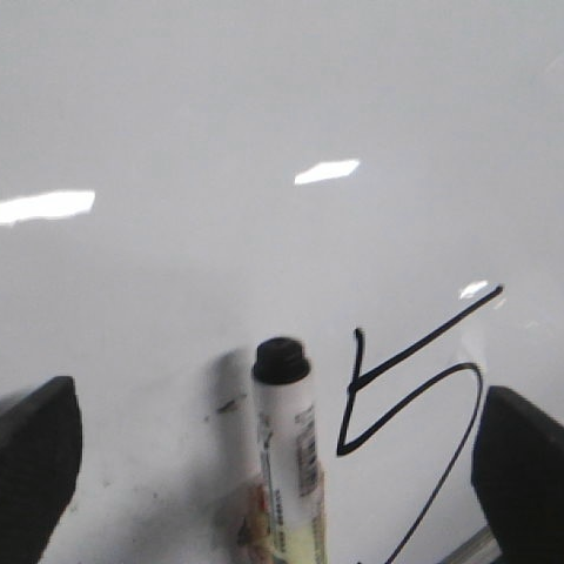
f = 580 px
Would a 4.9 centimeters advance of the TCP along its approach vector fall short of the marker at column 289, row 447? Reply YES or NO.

NO

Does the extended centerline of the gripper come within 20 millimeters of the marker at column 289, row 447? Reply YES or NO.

NO

